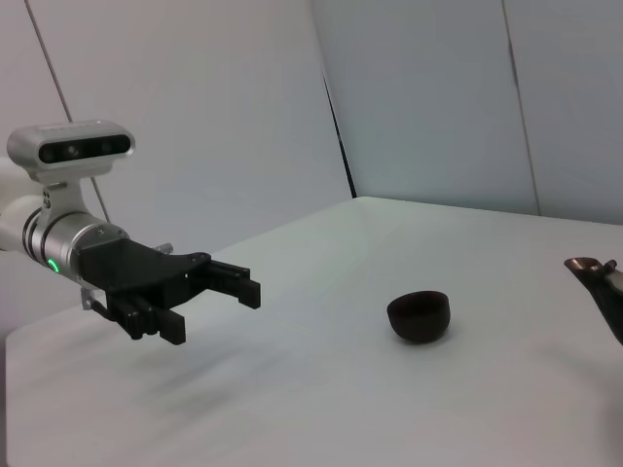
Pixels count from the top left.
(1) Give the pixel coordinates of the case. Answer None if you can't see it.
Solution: None
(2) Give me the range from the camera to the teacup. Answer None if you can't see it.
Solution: 0.470m
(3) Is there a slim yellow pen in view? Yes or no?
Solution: no
